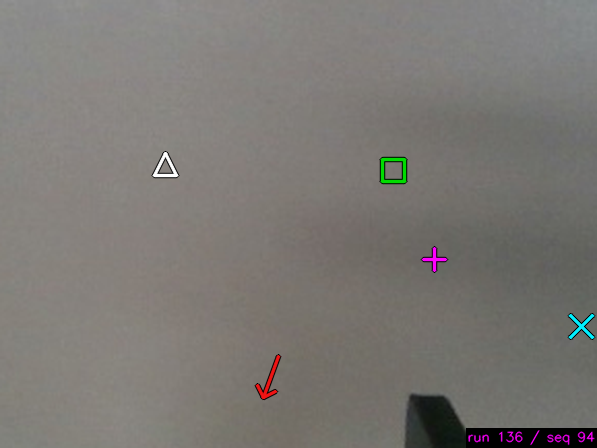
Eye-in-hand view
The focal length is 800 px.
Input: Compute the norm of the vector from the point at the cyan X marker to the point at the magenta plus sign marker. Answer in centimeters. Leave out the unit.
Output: 13.2
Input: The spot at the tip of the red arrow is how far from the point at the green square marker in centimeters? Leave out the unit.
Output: 22.0
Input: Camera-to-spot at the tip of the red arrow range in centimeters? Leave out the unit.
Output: 68.9
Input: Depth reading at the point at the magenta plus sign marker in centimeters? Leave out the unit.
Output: 66.1
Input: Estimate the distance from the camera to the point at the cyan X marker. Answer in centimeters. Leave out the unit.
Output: 68.2
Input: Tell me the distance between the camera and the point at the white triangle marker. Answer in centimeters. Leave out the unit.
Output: 63.1
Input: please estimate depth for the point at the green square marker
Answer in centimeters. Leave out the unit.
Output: 64.0
